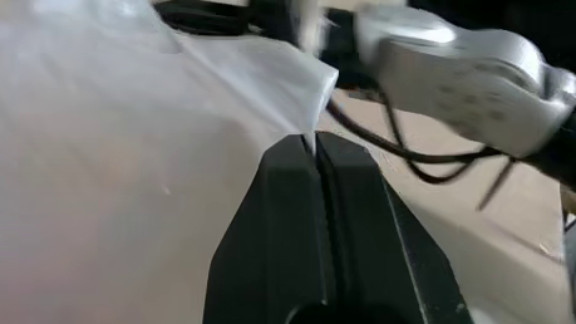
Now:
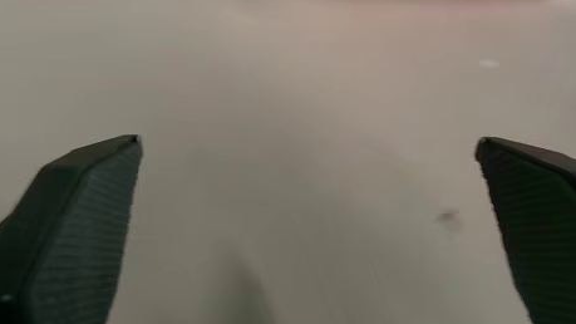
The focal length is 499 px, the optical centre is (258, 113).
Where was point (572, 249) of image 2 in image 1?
on the gripper
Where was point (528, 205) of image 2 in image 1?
on the gripper
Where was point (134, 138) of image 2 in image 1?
on the gripper
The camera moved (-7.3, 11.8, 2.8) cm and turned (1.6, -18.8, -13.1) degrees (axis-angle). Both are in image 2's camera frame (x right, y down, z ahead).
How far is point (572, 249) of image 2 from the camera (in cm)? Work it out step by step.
Same point in image 1: it moves with the camera, so can't triangulate
Depth ≈ 7.0 cm
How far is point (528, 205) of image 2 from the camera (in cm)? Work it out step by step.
Same point in image 1: it moves with the camera, so can't triangulate
Depth ≈ 8.3 cm
